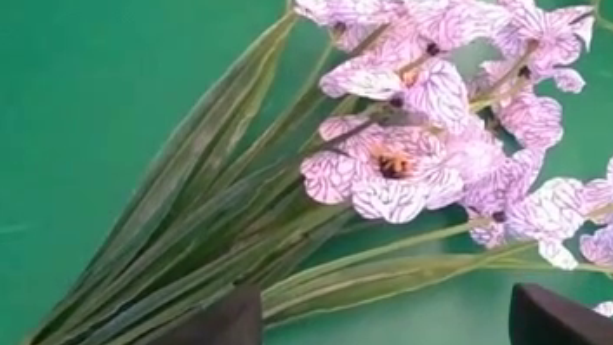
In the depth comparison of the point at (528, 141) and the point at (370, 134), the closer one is the point at (370, 134).
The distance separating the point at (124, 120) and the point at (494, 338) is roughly 134 mm.
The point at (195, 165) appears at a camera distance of 158 mm.
